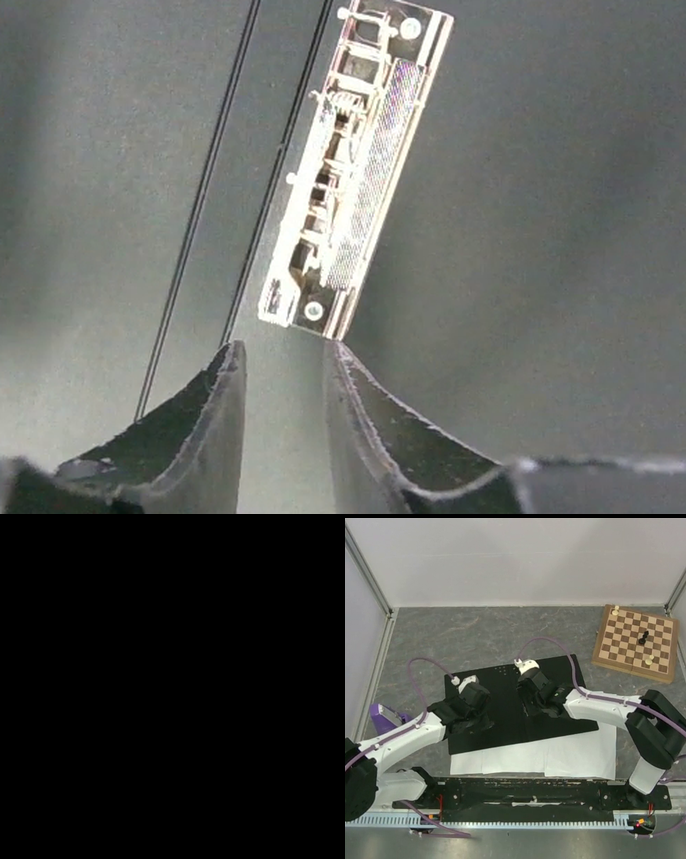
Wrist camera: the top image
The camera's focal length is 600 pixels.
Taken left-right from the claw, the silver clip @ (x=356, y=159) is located 2.1 cm right.
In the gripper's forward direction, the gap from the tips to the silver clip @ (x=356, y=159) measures 6.1 cm.
